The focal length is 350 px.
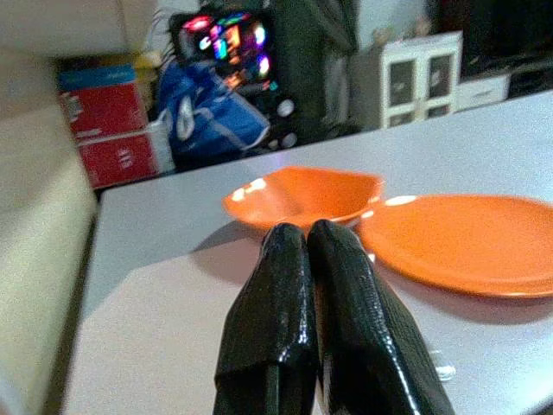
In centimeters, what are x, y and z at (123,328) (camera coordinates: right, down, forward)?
(-14.6, 11.5, 32.6)

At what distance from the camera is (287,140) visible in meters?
1.177

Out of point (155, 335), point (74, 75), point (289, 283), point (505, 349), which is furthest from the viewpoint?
point (74, 75)

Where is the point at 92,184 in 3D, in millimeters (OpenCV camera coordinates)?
(-427, -49, 791)

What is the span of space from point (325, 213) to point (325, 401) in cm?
41.6

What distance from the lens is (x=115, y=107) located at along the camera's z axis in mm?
776

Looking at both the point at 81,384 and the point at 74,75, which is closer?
the point at 81,384

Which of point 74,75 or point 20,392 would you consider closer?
point 20,392

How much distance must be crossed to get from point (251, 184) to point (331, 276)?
0.427 meters

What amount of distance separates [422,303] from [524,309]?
77 mm

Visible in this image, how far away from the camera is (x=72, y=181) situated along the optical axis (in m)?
0.642

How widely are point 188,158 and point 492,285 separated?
74.7 centimetres

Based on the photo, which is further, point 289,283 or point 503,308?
point 503,308

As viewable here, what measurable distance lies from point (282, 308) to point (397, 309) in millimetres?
22

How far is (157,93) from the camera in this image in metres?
0.908

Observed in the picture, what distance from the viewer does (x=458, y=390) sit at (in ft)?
0.750

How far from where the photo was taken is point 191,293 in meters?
0.367

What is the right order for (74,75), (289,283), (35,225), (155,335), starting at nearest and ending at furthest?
1. (289,283)
2. (155,335)
3. (35,225)
4. (74,75)

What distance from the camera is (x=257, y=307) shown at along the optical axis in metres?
0.065

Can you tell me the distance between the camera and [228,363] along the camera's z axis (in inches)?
2.38

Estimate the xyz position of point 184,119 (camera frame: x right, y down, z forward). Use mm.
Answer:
(-233, -210, 852)

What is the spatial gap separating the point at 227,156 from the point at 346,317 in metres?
0.896

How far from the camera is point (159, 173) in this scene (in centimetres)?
83.2
